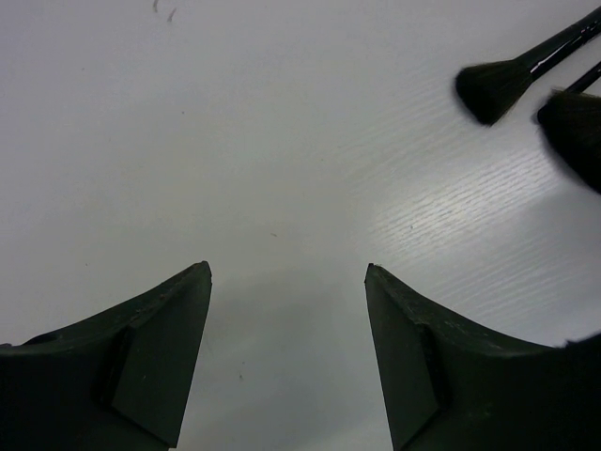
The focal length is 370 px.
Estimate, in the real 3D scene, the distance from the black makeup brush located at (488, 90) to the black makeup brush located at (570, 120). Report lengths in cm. 5.1 cm.
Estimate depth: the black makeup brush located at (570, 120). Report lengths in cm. 21.8 cm.
